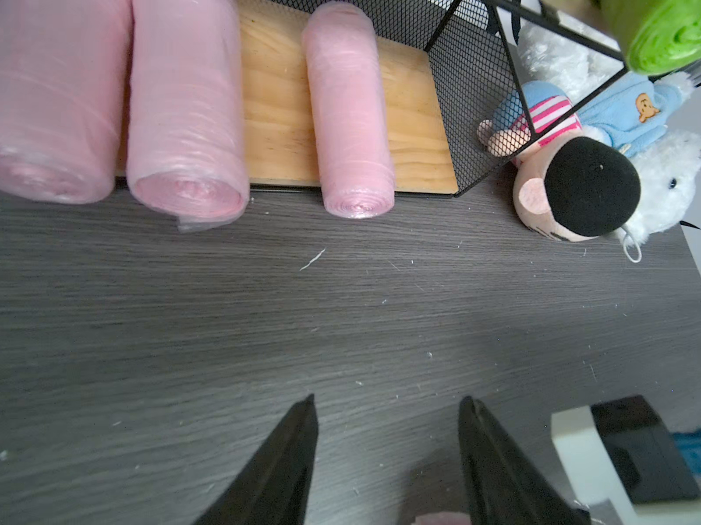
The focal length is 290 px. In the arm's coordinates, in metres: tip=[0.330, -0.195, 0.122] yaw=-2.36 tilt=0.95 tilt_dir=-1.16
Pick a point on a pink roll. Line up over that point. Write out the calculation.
Pink roll: pixel (338, 37)
Where the gripper would land: (307, 401)
Error right in the picture ≈ -0.017 m (as if seen from straight overhead; perspective puts the point's pixel right of the landing spot)
Error up in the picture ≈ 0.211 m
Picture right, in the arm's axes = (cos(yaw), sin(yaw)) = (cos(-2.36), sin(-2.36)) = (-0.710, -0.704)
Picture up, in the arm's axes = (-sin(yaw), cos(yaw)) = (0.704, -0.710)
Move = error right × picture right + error up × picture up = -0.017 × (-0.710, -0.704) + 0.211 × (0.704, -0.710) = (0.161, -0.138) m
Goal = tip + move = (0.330, -0.195) + (0.161, -0.138) = (0.491, -0.333) m
Length of the move = √(0.161² + (-0.138)²) = 0.212 m
Already lined up (within 0.02 m)? 0.212 ≥ 0.02, so no
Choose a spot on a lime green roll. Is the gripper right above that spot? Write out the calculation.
Lime green roll: pixel (665, 33)
Where the gripper would land: (307, 401)
Error right in the picture ≈ 0.076 m
Error up in the picture ≈ 0.122 m
Picture right, in the arm's axes = (cos(yaw), sin(yaw)) = (cos(-2.36), sin(-2.36)) = (-0.710, -0.704)
Picture up, in the arm's axes = (-sin(yaw), cos(yaw)) = (0.704, -0.710)
Move = error right × picture right + error up × picture up = 0.076 × (-0.710, -0.704) + 0.122 × (0.704, -0.710) = (0.032, -0.140) m
Goal = tip + move = (0.330, -0.195) + (0.032, -0.140) = (0.362, -0.335) m
Length of the move = √(0.032² + (-0.140)²) = 0.144 m
Lined up (within 0.02 m)? 0.144 ≥ 0.02, so no
